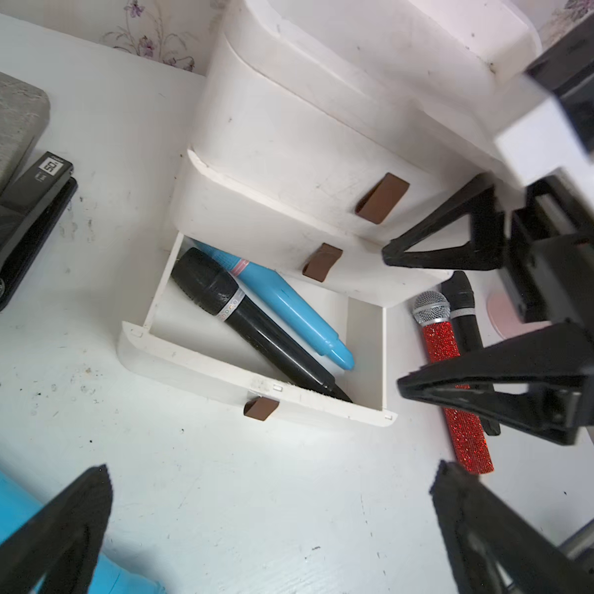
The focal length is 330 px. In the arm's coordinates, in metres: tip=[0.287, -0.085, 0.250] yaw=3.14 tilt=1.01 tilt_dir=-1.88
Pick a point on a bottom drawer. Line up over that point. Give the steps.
Bottom drawer: pixel (197, 368)
Where the gripper would land: (158, 476)
Gap right in the image: about 0.008 m
Gap up in the image: about 0.071 m
Image right, in the arm's axes = (cos(yaw), sin(yaw)) = (cos(3.14), sin(3.14)) = (-1.000, 0.002)
Image up, in the arm's axes = (-sin(yaw), cos(yaw)) = (-0.002, -1.000)
Move = gap right * image right + gap up * image up = 0.008 * (-1.000, 0.002) + 0.071 * (-0.002, -1.000) = (-0.008, -0.071) m
Goal = tip + move = (0.287, -0.085) + (-0.008, -0.071) = (0.279, -0.156) m
Length of the move = sqrt((-0.008)^2 + (-0.071)^2) = 0.071 m
Lined up to begin with (within 0.02 m)? 0.071 >= 0.02, so no
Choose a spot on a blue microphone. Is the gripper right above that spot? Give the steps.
Blue microphone: pixel (284, 304)
Where the gripper would land: (158, 476)
Gap right in the image: about 0.102 m
Gap up in the image: about 0.154 m
Image right, in the arm's axes = (cos(yaw), sin(yaw)) = (cos(3.14), sin(3.14)) = (-1.000, 0.002)
Image up, in the arm's axes = (-sin(yaw), cos(yaw)) = (-0.002, -1.000)
Move = gap right * image right + gap up * image up = 0.102 * (-1.000, 0.002) + 0.154 * (-0.002, -1.000) = (-0.102, -0.154) m
Goal = tip + move = (0.287, -0.085) + (-0.102, -0.154) = (0.185, -0.239) m
Length of the move = sqrt((-0.102)^2 + (-0.154)^2) = 0.185 m
Lined up (within 0.02 m)? 0.185 >= 0.02, so no
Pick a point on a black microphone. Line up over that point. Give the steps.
Black microphone: pixel (254, 327)
Where the gripper would land: (158, 476)
Gap right in the image: about 0.069 m
Gap up in the image: about 0.124 m
Image right, in the arm's axes = (cos(yaw), sin(yaw)) = (cos(3.14), sin(3.14)) = (-1.000, 0.002)
Image up, in the arm's axes = (-sin(yaw), cos(yaw)) = (-0.002, -1.000)
Move = gap right * image right + gap up * image up = 0.069 * (-1.000, 0.002) + 0.124 * (-0.002, -1.000) = (-0.069, -0.124) m
Goal = tip + move = (0.287, -0.085) + (-0.069, -0.124) = (0.218, -0.209) m
Length of the move = sqrt((-0.069)^2 + (-0.124)^2) = 0.142 m
Lined up to begin with (within 0.02 m)? 0.142 >= 0.02, so no
